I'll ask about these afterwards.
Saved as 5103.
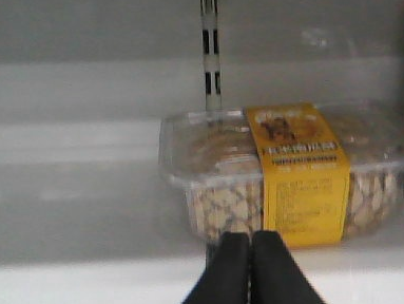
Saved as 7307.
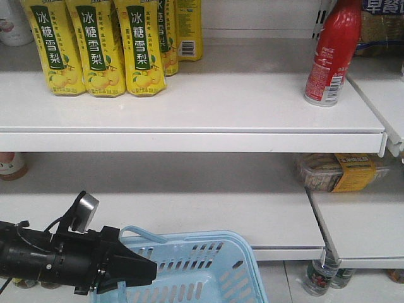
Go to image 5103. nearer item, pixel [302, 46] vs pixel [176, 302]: pixel [176, 302]
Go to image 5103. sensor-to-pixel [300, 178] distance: 426 mm
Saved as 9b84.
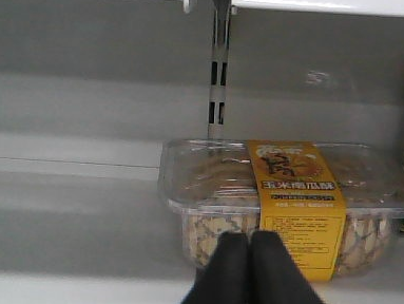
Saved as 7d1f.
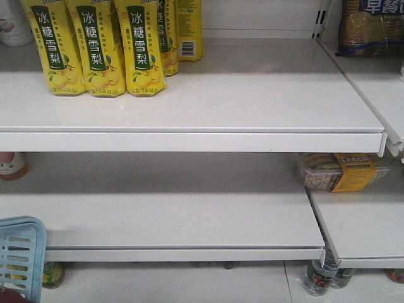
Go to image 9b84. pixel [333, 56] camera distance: 593 mm
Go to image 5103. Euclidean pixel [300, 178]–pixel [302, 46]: 227 mm
